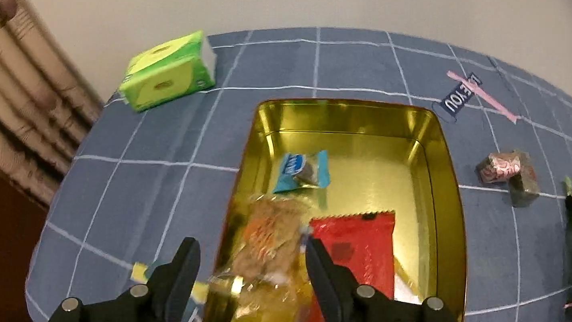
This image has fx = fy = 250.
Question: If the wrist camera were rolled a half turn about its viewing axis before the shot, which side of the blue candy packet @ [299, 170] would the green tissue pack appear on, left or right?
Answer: Right

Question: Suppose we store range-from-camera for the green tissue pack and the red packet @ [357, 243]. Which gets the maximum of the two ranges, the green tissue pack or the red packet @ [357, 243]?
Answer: The green tissue pack

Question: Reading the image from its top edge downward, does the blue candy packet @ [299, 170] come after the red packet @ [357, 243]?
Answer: No

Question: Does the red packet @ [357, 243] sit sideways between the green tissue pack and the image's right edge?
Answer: Yes

